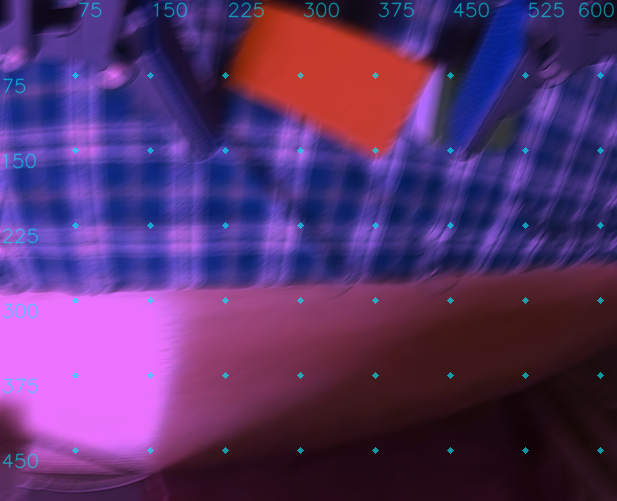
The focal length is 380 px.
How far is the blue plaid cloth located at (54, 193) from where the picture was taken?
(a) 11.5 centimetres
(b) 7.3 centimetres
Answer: a
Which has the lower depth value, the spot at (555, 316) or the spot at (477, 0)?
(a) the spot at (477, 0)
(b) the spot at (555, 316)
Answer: a
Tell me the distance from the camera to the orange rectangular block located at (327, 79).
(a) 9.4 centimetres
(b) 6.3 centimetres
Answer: a
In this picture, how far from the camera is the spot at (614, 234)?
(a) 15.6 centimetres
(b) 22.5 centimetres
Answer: b
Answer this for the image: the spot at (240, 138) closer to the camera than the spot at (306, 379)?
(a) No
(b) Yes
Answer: b
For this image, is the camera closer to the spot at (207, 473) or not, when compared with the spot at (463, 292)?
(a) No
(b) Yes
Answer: a
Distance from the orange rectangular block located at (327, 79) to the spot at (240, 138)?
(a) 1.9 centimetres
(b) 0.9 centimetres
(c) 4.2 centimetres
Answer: c
